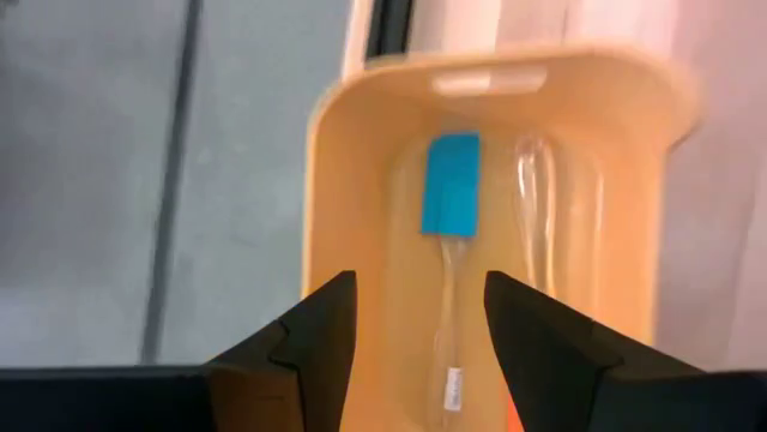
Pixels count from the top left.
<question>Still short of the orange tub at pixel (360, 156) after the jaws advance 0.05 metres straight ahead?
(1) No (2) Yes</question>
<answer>2</answer>
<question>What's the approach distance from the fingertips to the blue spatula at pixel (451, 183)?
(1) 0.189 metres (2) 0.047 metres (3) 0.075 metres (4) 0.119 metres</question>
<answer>4</answer>
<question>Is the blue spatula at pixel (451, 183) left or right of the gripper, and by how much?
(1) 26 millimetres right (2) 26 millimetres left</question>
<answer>1</answer>
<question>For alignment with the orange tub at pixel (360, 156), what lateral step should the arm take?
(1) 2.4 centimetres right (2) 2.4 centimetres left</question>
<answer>2</answer>
